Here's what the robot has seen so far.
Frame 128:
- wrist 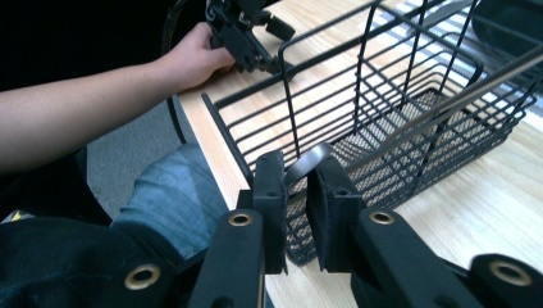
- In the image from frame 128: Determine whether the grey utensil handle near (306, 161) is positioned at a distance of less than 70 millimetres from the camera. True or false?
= False
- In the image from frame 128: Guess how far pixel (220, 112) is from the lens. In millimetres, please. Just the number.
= 361
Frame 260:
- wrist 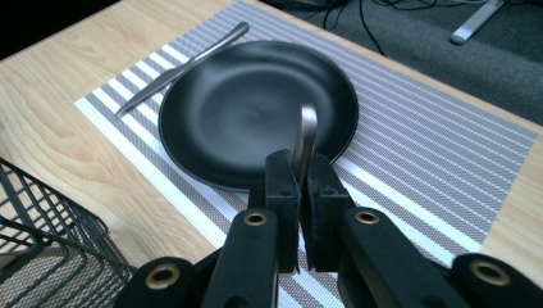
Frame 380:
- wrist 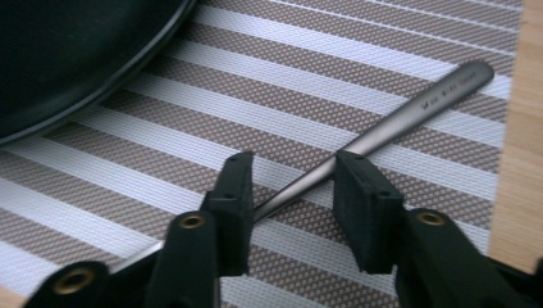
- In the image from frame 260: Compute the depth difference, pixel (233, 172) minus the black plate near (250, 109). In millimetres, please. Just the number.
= -50
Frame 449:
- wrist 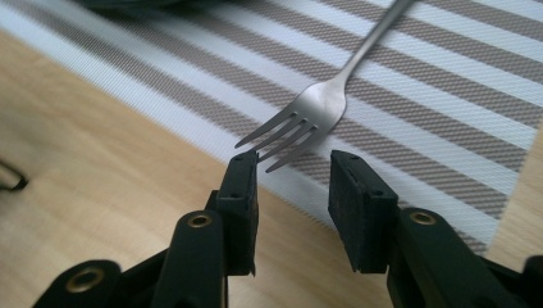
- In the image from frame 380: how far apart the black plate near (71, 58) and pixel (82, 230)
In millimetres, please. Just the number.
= 79
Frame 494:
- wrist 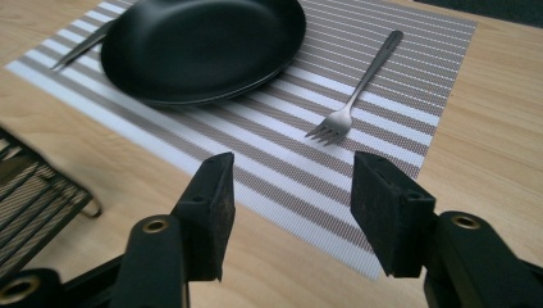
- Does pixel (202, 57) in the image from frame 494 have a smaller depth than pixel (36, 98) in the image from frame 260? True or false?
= True
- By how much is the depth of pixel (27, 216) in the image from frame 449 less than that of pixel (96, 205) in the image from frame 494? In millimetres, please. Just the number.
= 81
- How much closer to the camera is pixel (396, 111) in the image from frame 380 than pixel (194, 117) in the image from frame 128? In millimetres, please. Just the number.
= 253
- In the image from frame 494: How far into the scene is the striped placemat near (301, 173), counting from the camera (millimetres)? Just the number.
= 219
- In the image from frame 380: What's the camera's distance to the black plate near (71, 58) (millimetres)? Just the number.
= 129
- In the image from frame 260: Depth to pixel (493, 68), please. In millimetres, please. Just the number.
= 1250
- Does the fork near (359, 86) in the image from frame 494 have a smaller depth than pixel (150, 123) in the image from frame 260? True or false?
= True
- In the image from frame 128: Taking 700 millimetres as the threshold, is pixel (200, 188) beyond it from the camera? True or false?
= False
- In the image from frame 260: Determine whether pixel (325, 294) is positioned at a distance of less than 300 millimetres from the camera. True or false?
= True
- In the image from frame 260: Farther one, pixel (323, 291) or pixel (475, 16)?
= pixel (475, 16)
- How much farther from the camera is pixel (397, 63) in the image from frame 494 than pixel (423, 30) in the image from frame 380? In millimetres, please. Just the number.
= 145
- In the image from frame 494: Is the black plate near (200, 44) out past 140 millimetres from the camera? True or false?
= True
